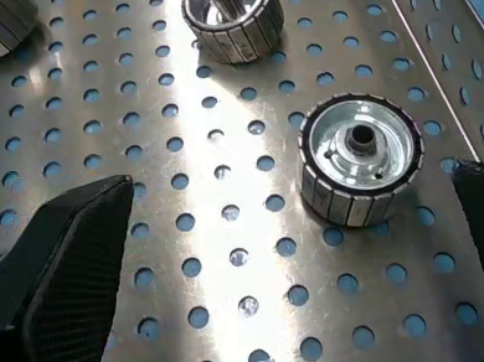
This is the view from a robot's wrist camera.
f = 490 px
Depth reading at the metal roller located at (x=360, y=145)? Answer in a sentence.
Its depth is about 0.142m.
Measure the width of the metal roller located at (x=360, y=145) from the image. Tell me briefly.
About 0.035m, judging by the image.
